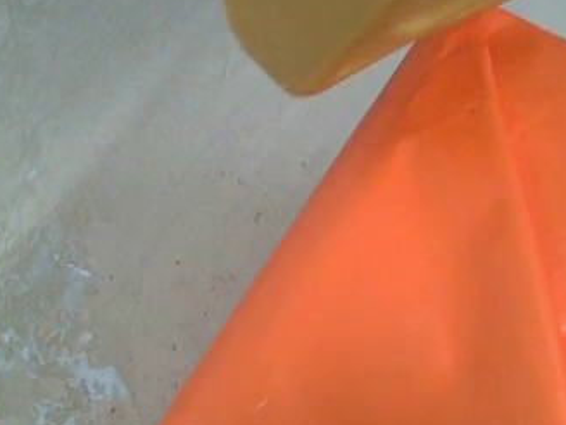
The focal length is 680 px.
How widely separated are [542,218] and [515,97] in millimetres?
19

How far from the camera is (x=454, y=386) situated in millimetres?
89

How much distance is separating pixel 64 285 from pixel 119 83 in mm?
86

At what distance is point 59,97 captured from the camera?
28.2 centimetres

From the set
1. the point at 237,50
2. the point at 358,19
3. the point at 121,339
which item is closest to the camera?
the point at 358,19

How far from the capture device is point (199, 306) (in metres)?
0.253

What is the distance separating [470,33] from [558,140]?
2.2cm

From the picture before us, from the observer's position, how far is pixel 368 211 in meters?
0.097

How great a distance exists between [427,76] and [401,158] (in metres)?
0.014

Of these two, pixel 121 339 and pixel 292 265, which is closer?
pixel 292 265

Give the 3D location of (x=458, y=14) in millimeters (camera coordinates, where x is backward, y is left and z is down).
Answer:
(-82, -21, -23)

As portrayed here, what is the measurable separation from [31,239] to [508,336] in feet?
0.723

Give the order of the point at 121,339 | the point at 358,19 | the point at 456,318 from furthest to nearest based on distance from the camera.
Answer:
the point at 121,339, the point at 456,318, the point at 358,19

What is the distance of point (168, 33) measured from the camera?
284 mm

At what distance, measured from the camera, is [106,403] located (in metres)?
0.247

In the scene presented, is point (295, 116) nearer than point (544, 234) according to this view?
No

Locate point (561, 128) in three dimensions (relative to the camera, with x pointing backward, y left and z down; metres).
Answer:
(-0.099, -0.041, -0.012)

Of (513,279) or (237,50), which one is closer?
(513,279)

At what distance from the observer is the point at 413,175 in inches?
3.89

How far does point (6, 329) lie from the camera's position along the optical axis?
259 mm

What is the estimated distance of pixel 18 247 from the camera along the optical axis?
0.267 meters

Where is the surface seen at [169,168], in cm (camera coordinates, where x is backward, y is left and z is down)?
(-26.8, 4.5, -1.7)
